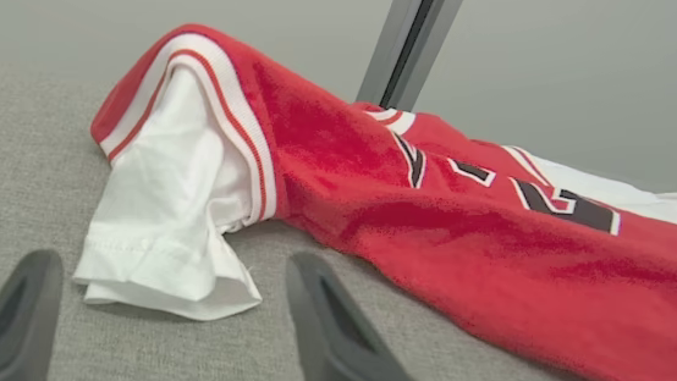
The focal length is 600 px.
the point at (315, 231) distance from lens (mm): 260
the point at (65, 127) distance from viewpoint (mm): 296
which nearer the point at (31, 364) vs the point at (314, 191): point at (31, 364)
range offset the point at (626, 72) behind the point at (392, 182) (mm): 502
the point at (343, 226) z-depth (mm): 253
